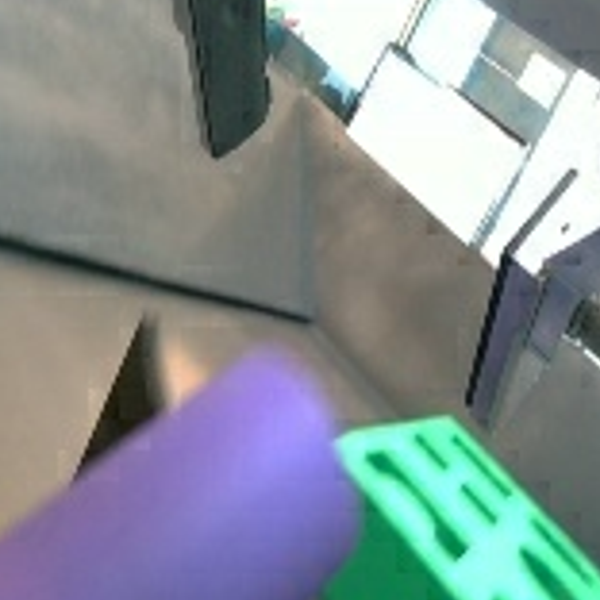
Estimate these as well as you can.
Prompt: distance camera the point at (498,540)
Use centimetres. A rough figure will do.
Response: ~34 cm

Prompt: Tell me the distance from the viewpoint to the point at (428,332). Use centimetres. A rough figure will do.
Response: ~59 cm

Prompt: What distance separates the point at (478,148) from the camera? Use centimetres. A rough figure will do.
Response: ~264 cm

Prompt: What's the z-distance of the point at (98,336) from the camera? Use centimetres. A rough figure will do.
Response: ~34 cm

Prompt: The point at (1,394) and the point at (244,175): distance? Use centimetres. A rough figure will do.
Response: ~34 cm

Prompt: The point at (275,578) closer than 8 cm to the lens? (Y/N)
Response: N

